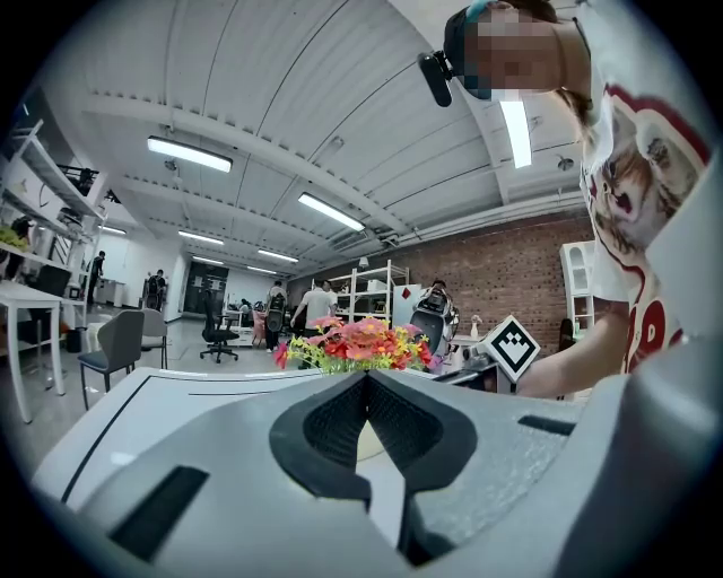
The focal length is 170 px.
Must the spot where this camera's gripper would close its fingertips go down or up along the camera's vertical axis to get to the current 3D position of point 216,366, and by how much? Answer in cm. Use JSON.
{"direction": "down", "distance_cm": 116.0}

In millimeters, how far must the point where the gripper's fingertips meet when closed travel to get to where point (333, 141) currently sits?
2400

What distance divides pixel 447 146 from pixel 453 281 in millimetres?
2127

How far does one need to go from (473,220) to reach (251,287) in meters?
6.62

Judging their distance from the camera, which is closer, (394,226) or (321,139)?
(321,139)

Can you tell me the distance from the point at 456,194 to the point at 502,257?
1256 mm

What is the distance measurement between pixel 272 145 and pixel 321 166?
2.351 ft

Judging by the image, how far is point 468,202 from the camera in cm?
249.6

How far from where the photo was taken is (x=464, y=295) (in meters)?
2.67

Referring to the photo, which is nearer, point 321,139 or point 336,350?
point 336,350

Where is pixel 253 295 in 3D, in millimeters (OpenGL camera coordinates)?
(-3937, -312, -5499)

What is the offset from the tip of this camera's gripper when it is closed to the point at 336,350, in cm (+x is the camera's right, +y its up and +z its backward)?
(-4.1, -2.4, -8.7)

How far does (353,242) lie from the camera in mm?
3903

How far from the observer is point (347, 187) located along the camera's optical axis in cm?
242.6

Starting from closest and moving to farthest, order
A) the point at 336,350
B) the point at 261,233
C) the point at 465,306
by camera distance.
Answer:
the point at 336,350 < the point at 465,306 < the point at 261,233

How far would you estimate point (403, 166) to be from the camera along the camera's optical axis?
201.4 cm

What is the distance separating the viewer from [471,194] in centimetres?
229.5

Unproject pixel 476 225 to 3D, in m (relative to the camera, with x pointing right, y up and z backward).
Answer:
(1.912, 1.046, -2.513)

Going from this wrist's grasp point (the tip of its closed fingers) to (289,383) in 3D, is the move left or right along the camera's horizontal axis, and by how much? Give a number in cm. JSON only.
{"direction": "left", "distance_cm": 20.6}

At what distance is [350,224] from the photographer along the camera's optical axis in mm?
2888

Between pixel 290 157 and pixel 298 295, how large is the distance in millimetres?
4757

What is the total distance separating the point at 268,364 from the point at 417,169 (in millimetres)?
3910

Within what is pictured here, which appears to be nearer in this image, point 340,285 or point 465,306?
point 465,306

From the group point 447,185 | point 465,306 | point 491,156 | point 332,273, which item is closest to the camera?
point 491,156

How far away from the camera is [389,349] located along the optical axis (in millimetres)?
190

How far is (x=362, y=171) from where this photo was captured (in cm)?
215.7

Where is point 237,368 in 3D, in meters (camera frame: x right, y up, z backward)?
(-1.942, -1.271, -2.139)
